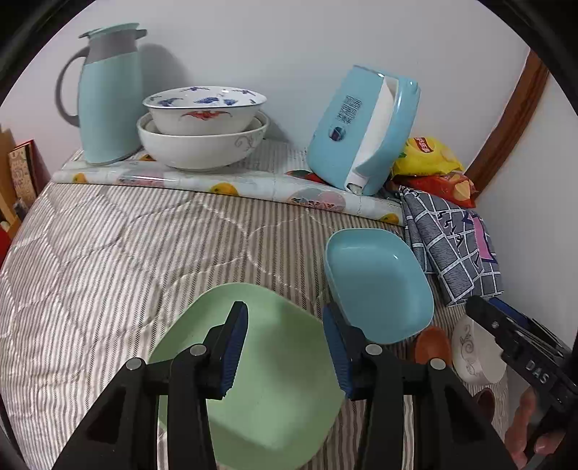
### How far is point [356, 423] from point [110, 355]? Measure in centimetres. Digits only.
24.1

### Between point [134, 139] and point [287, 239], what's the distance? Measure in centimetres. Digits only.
31.1

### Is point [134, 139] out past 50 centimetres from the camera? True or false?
false

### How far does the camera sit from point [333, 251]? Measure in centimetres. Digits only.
25.2

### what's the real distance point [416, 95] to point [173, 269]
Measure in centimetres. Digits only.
33.7

